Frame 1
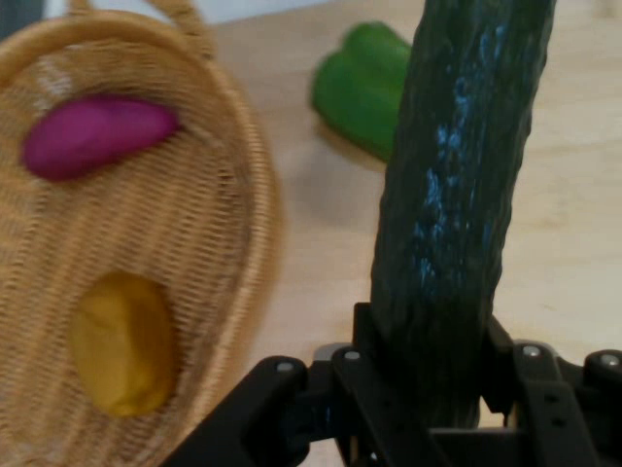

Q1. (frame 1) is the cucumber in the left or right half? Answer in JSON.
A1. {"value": "right"}

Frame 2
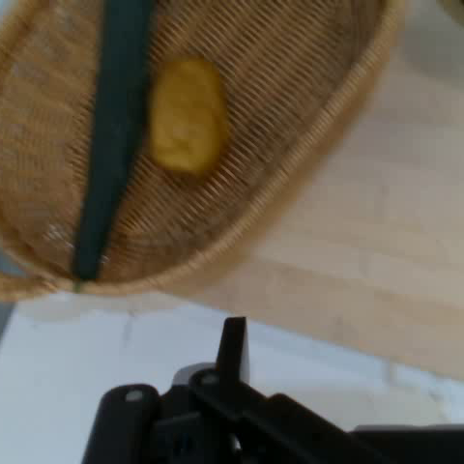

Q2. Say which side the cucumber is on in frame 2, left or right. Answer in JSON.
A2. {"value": "left"}

